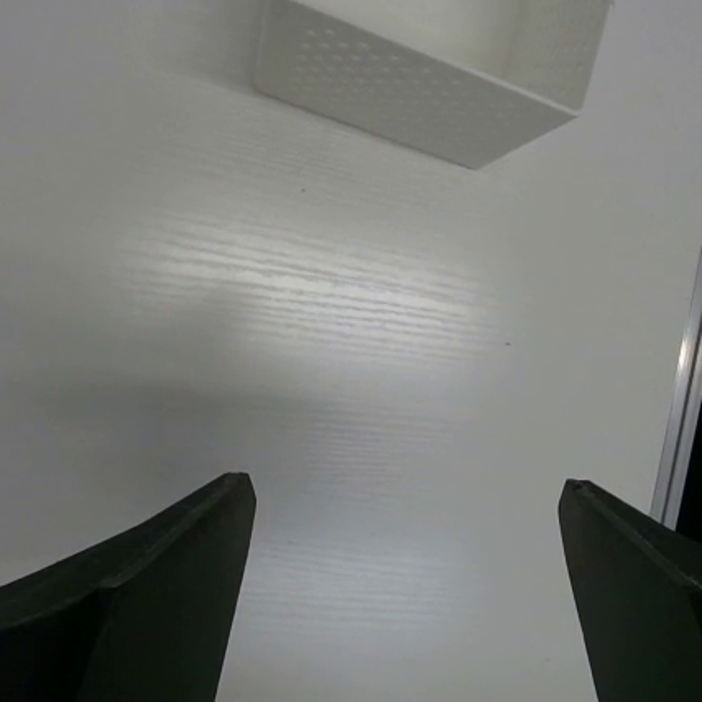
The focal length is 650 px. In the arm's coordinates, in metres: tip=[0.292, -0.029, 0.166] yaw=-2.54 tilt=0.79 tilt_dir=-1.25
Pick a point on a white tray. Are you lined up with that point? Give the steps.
White tray: at (426, 74)
Spot straight below the gripper: (305, 408)
Gap right in the image ≈ 0.037 m
Gap up in the image ≈ 0.132 m
Image right, in the arm's axes = (cos(yaw), sin(yaw)) = (cos(-2.54), sin(-2.54)) = (-0.824, -0.566)
Image up, in the arm's axes = (-sin(yaw), cos(yaw)) = (0.566, -0.824)
Move = gap right * image right + gap up * image up = 0.037 * (-0.824, -0.566) + 0.132 * (0.566, -0.824) = (0.044, -0.130) m
Target = tip + move = (0.292, -0.029) + (0.044, -0.130) = (0.336, -0.159) m
Distance to move = sqrt(0.044^2 + (-0.130)^2) = 0.137 m
Lined up (within 0.02 m)? 0.137 >= 0.02, so no
